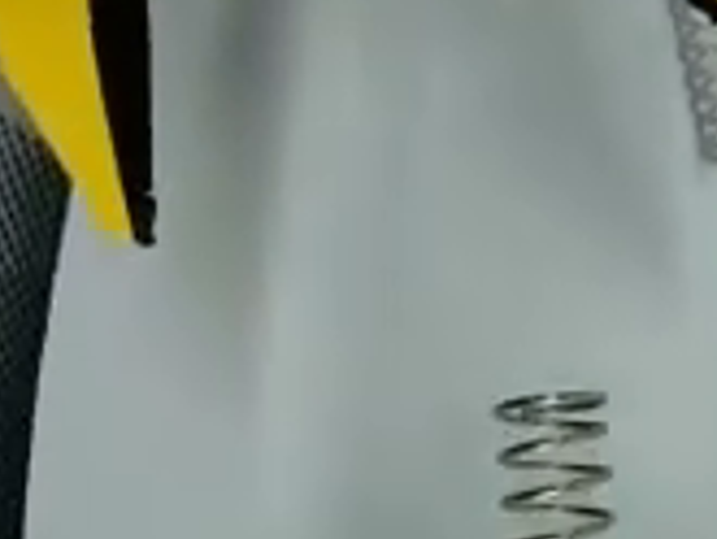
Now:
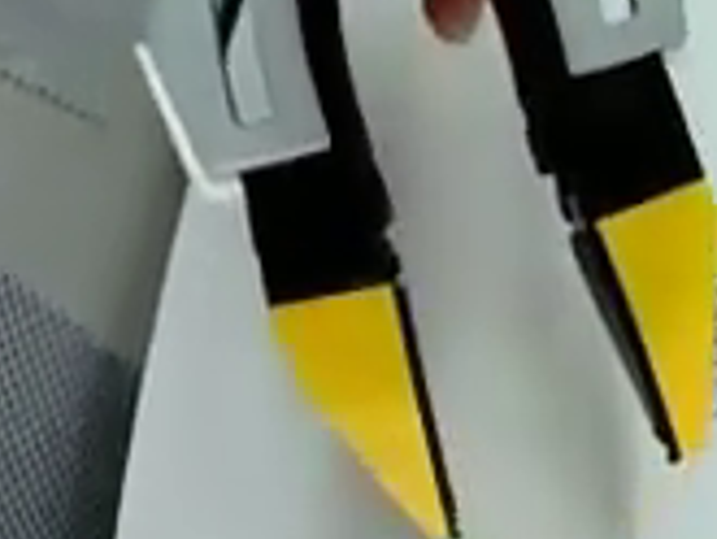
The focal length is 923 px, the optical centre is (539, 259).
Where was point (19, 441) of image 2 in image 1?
out of view
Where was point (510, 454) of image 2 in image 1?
[491, 210]
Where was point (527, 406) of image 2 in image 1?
[511, 154]
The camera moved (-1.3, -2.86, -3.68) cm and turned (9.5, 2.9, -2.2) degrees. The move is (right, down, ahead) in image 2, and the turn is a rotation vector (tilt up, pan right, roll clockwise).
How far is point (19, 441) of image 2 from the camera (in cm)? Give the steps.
Match in image 1: out of view, so can't triangulate
Estimated depth ~ 23.5 cm
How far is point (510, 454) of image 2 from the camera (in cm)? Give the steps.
Match in image 1: (491, 210)
Lens distortion: small
Without the rotation = (491, 210) rotated by (-9.5, -2.9, 2.2) degrees = (443, 361)
Parallax in y = 361 - 454 = -93 px
Pixels from centre = 361 - 259 = 102 px
Depth = (focal length * move down - pixels from centre * move ahead) / parallax = (923 * (-2.86) - 102 * (-3.68)) / (-93) = (-2639.78 - (-375.36)) / (-93) = -2264.42 / (-93) = 24.3 cm
